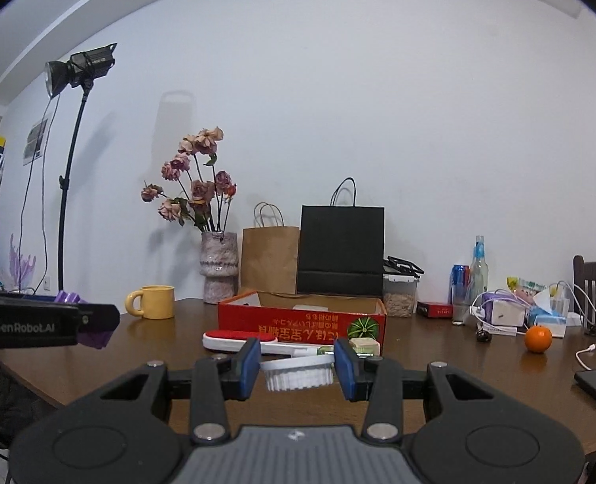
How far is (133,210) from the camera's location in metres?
1.16

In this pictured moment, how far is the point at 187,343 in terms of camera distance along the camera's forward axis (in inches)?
19.94

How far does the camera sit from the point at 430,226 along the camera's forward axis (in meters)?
0.92

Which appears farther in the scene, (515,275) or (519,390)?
(515,275)

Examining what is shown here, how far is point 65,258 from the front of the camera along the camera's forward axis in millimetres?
1264

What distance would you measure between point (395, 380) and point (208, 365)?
5.8cm

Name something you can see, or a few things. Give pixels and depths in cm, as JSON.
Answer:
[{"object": "white ridged round lid", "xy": [299, 372], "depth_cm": 12.1}]

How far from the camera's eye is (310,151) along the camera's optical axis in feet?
3.33

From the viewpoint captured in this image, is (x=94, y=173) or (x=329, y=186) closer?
(x=329, y=186)

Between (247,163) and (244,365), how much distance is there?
3.388ft

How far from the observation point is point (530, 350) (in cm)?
44.1

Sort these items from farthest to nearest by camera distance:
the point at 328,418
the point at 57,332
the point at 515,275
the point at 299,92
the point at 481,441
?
the point at 299,92, the point at 515,275, the point at 328,418, the point at 57,332, the point at 481,441

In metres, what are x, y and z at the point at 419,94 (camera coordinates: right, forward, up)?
(0.450, 0.944, 0.568)

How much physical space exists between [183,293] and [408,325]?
2.739 feet

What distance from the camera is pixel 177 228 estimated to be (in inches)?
43.69

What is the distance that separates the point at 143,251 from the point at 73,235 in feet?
1.88

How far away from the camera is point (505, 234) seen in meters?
0.85

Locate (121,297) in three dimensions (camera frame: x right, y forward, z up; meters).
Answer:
(-0.813, 1.161, -0.234)
